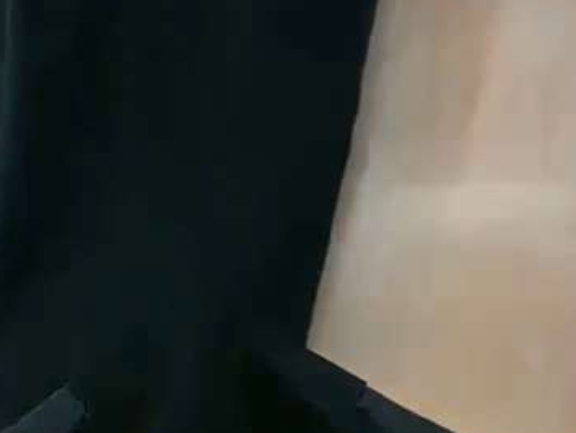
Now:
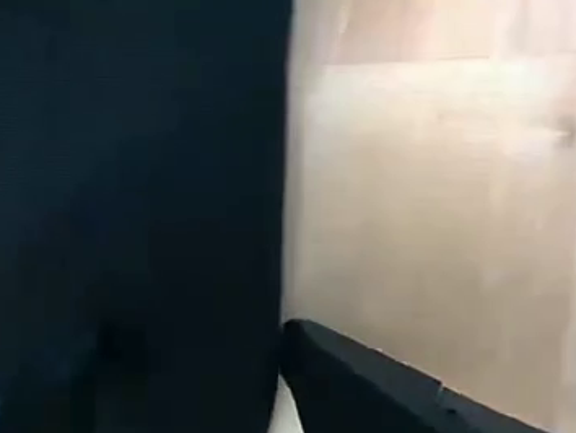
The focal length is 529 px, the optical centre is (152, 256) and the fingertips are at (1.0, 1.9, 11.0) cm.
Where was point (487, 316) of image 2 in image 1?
[528, 378]
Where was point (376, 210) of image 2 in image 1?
[421, 285]
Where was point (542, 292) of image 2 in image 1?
[575, 361]
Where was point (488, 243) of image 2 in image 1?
[525, 320]
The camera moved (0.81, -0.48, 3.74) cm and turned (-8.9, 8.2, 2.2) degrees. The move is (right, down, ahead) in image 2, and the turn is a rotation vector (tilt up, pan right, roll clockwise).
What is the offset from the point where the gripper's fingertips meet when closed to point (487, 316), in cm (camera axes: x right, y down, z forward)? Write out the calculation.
In image 1: (528, 378)
Lens distortion: small
With the camera's turn undone = (528, 378) rotated by (8.9, -8.2, -2.2) degrees = (420, 276)
Parallax in x = 420 - 487 = -67 px
Pixels from centre = 420 - 152 = 268 px
Depth = (focal length · move right - pixels from centre · move ahead) / parallax = (529 · 0.81 - 268 · 3.74) / (-67) = (428.49 - 1002.32) / (-67) = -573.83 / (-67) = 8.6 cm
Right of the camera = (x - centre x) · depth / focal length = (487 - 152) · 8.6 / 529 = 5.4 cm
Down from the camera = (y - centre y) · depth / focal length = (316 - 256) · 8.6 / 529 = 1.0 cm
Offset = (right, down, depth) - fingertips = (5.4, 1.0, 8.6) - (1.0, 1.9, 11.0) = (4.4, -0.9, -2.4) cm
Is that point where the fingertips would close? maybe
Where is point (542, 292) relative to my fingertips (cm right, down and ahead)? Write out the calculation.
In image 1: (575, 361)
Lens distortion: small
With the camera's turn undone = (575, 361) rotated by (8.9, -8.2, -2.2) degrees = (460, 258)
Parallax in x = 460 - 542 = -82 px
Pixels from centre = 460 - 152 = 308 px
Depth = (focal length · move right - pixels from centre · move ahead) / parallax = (529 · 0.81 - 308 · 3.74) / (-82) = (428.49 - 1151.92) / (-82) = -723.43 / (-82) = 8.8 cm
Right of the camera = (x - centre x) · depth / focal length = (542 - 152) · 8.8 / 529 = 6.5 cm
Down from the camera = (y - centre y) · depth / focal length = (292 - 256) · 8.8 / 529 = 0.6 cm
Offset = (right, down, depth) - fingertips = (6.5, 0.6, 8.8) - (1.0, 1.9, 11.0) = (5.5, -1.3, -2.2) cm
Is that point where the fingertips would close? no
